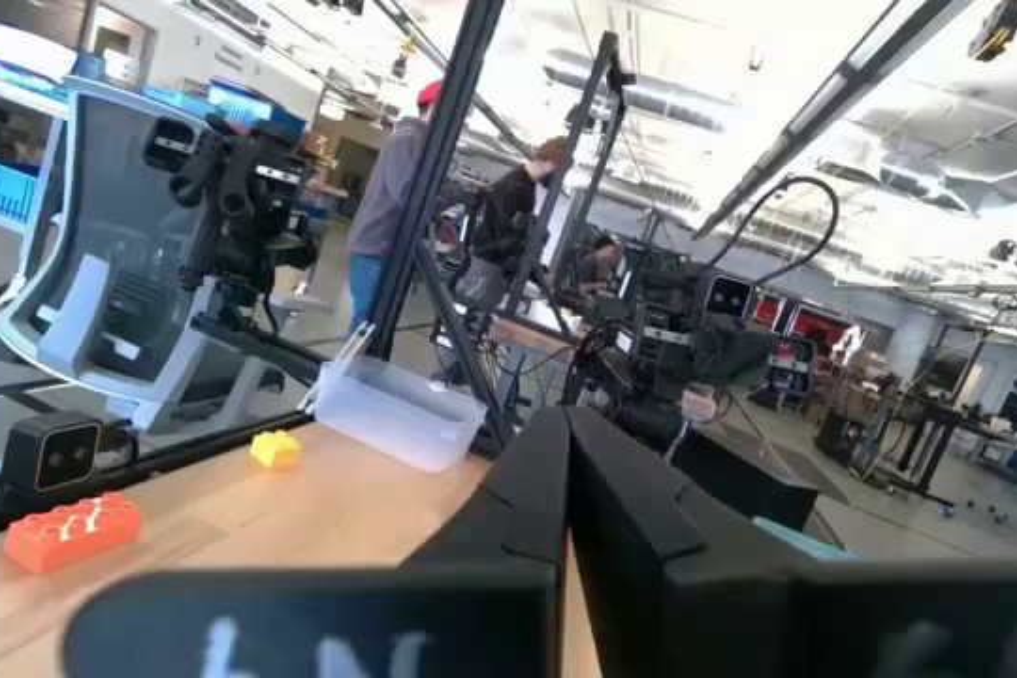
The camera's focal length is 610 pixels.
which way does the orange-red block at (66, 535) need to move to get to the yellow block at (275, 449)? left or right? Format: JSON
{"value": "right"}
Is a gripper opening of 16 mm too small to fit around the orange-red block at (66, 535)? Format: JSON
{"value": true}
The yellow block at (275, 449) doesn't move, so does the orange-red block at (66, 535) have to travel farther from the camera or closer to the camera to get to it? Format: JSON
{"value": "farther"}
